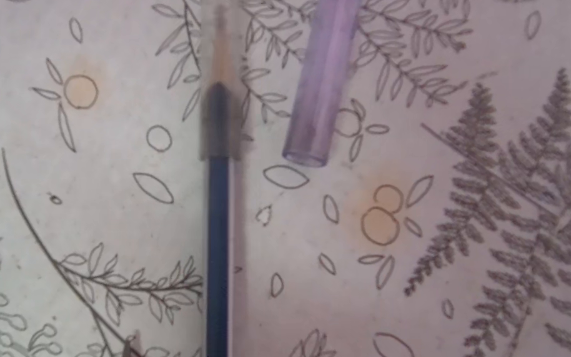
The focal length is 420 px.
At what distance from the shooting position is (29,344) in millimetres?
89

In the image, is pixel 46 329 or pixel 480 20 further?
pixel 480 20

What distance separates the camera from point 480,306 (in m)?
0.10

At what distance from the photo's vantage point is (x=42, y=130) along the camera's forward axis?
3.82 inches

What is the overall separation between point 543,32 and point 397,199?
0.168 ft

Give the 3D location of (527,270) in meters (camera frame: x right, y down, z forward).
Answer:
(0.055, 0.021, 0.108)

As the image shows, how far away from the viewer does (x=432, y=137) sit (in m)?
0.11

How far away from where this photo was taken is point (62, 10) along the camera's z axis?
0.10 meters

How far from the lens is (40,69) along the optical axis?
99mm

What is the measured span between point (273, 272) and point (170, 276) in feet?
0.08

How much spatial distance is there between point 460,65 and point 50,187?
4.05 inches

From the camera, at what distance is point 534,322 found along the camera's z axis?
0.11m

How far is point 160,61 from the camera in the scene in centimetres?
10.3

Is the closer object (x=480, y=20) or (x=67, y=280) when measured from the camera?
(x=67, y=280)

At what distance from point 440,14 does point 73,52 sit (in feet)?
0.30

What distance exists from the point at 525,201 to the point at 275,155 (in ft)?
0.20

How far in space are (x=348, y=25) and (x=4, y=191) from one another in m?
0.09

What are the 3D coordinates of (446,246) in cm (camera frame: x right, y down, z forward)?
(3.7, 1.6, 10.6)

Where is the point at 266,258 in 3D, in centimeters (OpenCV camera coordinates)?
(-0.5, 1.8, 10.0)

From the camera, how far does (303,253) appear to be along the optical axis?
0.10m

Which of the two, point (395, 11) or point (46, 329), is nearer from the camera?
point (46, 329)
